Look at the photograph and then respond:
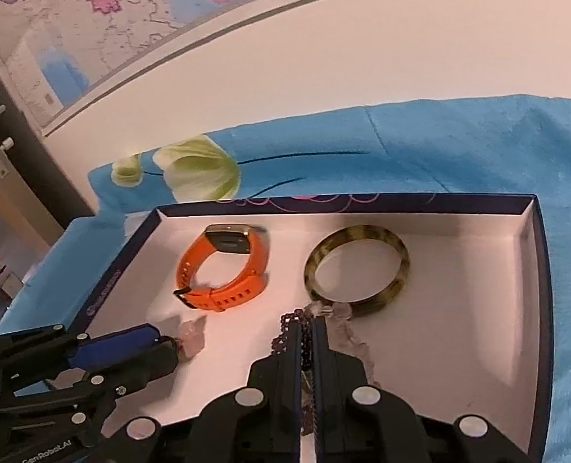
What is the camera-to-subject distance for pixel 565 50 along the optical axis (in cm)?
14.4

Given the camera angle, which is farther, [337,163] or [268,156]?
[268,156]

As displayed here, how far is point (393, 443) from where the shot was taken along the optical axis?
0.190 ft

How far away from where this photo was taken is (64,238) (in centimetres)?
44.1

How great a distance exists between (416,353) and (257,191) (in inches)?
8.97

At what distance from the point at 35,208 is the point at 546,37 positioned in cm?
69.9

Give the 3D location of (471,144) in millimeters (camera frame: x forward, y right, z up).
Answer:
(205, 126, 61)

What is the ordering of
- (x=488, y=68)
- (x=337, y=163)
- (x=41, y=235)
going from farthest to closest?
(x=41, y=235), (x=337, y=163), (x=488, y=68)

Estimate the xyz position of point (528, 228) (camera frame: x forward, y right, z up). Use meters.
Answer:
(0.150, 0.128, 0.003)

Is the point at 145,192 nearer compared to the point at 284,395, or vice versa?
the point at 284,395

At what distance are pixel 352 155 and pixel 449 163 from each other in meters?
0.075

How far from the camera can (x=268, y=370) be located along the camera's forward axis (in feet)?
0.294

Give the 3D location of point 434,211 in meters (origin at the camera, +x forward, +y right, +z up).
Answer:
(0.179, 0.083, 0.012)

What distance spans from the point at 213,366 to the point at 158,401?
45 millimetres

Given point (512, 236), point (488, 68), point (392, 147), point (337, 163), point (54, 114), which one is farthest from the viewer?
point (54, 114)

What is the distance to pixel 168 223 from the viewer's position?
1.002ft

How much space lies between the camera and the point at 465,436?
0.187 ft

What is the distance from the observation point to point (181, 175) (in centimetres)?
37.5

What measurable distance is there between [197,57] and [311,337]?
0.904 ft

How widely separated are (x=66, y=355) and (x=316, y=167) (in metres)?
0.231

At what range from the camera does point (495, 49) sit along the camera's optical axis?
0.173 m

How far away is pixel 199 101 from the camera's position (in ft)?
1.049

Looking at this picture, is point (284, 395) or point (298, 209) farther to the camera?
point (298, 209)
